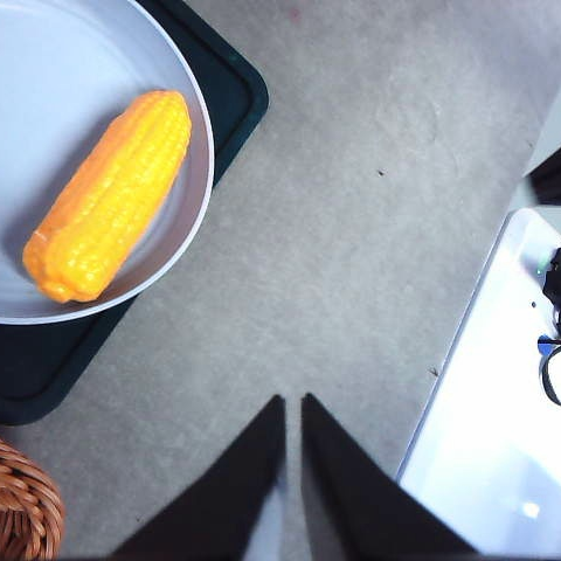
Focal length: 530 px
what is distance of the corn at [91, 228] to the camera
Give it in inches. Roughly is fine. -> Close to 10in.
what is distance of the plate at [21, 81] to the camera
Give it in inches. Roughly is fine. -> Close to 12in.
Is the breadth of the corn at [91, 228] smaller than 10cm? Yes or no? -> Yes.
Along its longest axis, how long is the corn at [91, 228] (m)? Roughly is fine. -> My estimate is 0.14m.
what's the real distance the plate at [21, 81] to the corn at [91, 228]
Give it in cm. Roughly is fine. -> Around 11cm.
